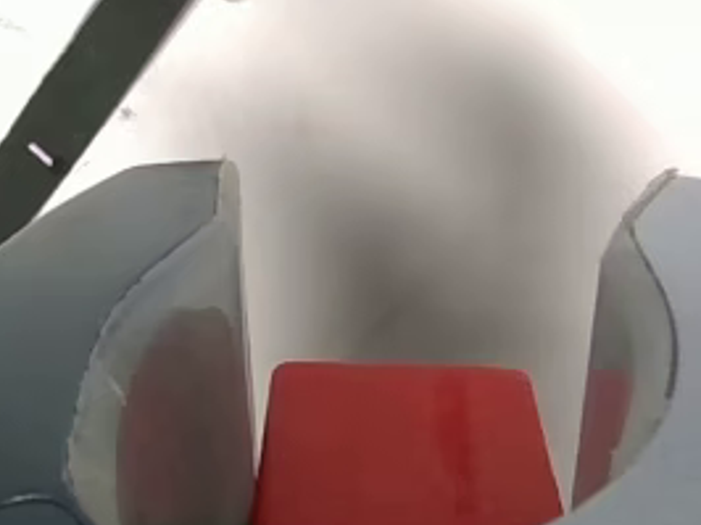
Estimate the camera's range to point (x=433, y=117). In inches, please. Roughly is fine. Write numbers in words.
ten inches
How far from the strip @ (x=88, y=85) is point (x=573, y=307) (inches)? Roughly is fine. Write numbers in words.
five inches
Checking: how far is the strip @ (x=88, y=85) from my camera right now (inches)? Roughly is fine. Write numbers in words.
ten inches
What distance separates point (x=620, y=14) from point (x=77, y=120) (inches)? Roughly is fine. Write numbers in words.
five inches
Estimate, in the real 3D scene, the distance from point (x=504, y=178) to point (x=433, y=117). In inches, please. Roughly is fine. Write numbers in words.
one inch
